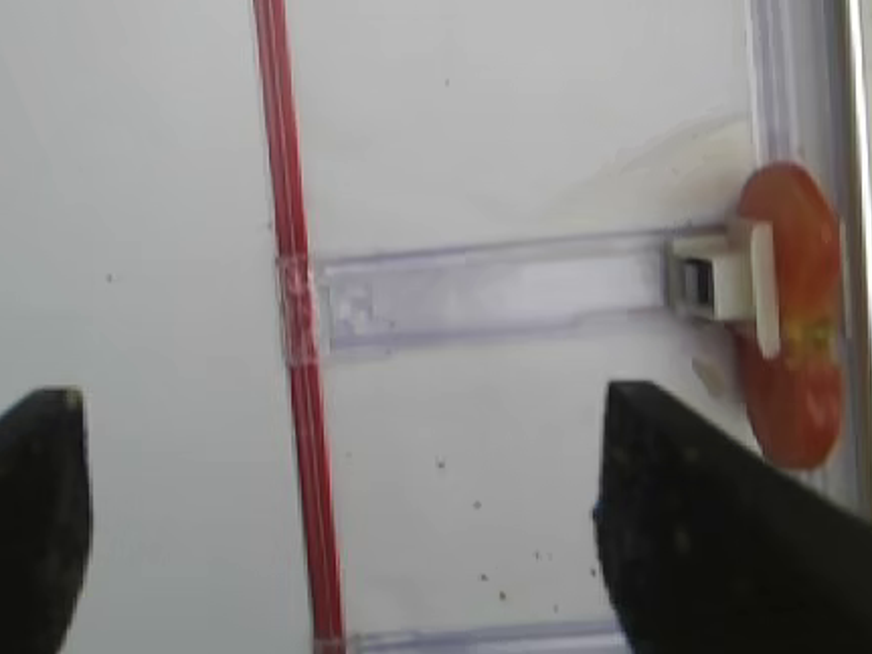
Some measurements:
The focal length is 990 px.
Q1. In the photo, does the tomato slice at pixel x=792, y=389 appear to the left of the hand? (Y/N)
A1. N

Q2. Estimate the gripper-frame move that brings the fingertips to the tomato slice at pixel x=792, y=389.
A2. right by 13.2 cm, then down by 7.9 cm, then forward by 14.7 cm

